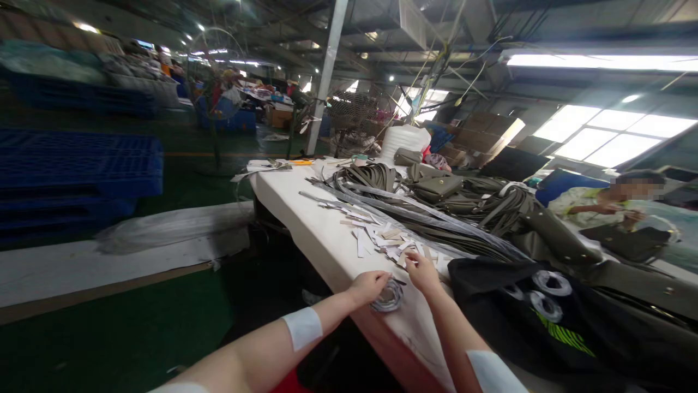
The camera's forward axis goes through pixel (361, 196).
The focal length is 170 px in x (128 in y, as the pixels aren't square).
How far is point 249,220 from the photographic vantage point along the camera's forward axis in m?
1.277

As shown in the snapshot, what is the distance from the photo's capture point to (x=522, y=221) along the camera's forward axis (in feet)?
2.707

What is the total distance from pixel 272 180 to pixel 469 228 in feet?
3.107

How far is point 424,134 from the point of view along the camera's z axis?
1327 millimetres

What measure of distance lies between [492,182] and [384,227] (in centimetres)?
90.1

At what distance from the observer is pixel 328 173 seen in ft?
3.268

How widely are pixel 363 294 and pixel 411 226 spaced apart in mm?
418

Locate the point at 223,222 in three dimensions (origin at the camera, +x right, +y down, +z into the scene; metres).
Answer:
(-0.989, 0.250, 1.230)

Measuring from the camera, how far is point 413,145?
1399 mm

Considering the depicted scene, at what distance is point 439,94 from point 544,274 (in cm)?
853.5

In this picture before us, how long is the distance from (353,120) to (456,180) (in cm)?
101.5

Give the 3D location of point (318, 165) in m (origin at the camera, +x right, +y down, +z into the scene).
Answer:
(-0.256, -0.250, 1.032)

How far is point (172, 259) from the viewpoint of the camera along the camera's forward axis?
1031 millimetres

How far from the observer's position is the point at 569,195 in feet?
4.677

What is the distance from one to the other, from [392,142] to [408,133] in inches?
5.79

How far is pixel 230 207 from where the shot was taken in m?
1.315

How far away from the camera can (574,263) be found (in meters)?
0.685

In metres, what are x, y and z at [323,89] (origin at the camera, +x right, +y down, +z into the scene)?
(-0.198, -0.749, 0.902)
